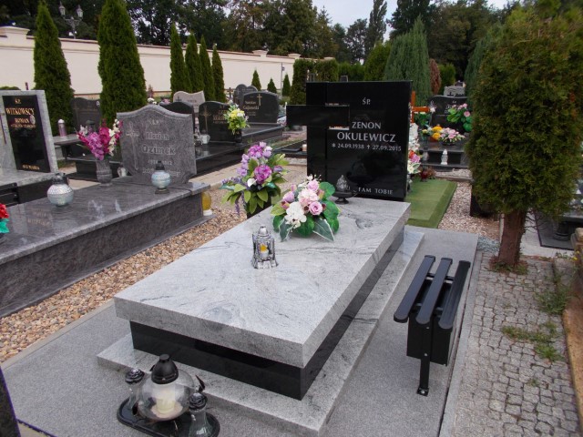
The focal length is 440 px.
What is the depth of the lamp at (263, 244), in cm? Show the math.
Endpoints: (261, 225), (266, 267)
Physical span ≈ 23.2 cm
Span in pixels = sqrt((266 - 261)^2 + (267 - 225)^2) = 42 px
Distance from the camera = focal length * physical span / span in pixels = 440 * 23.2 / 42 = 243.0 cm
